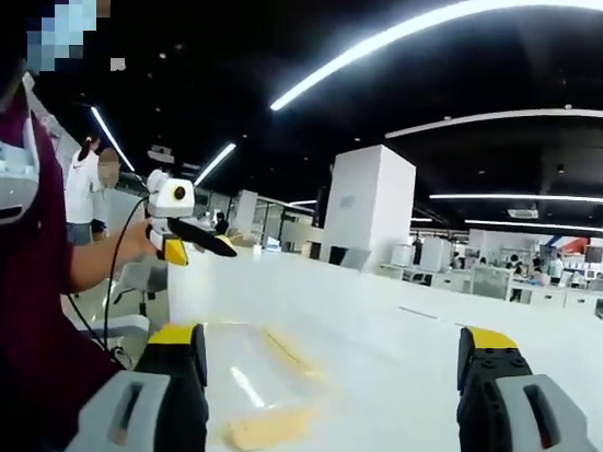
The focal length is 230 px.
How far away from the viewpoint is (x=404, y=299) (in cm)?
71.2

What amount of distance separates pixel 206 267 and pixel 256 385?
63.0 centimetres

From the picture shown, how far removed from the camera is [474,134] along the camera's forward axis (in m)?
2.356

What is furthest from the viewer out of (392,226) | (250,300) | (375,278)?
(392,226)

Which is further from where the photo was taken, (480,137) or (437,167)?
(437,167)

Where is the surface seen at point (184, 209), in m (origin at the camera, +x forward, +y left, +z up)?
(0.359, 0.201, 0.028)

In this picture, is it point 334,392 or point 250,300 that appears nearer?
point 334,392

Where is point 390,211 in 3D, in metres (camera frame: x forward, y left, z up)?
(3.289, -1.321, 0.218)

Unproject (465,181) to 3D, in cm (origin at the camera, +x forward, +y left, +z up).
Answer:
(360.5, -313.7, 90.0)

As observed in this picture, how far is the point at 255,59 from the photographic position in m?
2.255

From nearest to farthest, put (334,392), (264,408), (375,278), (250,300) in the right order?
(264,408), (334,392), (250,300), (375,278)

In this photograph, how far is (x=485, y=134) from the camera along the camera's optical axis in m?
2.240

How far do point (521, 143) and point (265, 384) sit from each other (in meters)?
3.820

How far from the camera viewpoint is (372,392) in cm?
18.8

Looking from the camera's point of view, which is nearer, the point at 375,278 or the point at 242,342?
the point at 242,342

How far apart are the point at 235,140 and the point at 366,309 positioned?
4.565m

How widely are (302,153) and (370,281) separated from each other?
3783mm

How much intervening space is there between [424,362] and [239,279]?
553 mm

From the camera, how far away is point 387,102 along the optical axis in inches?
99.68

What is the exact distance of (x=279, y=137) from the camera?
158.52 inches

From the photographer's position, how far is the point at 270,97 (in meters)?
2.973

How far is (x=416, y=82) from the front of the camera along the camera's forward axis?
203.8 cm

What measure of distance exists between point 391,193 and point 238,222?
4.571 meters
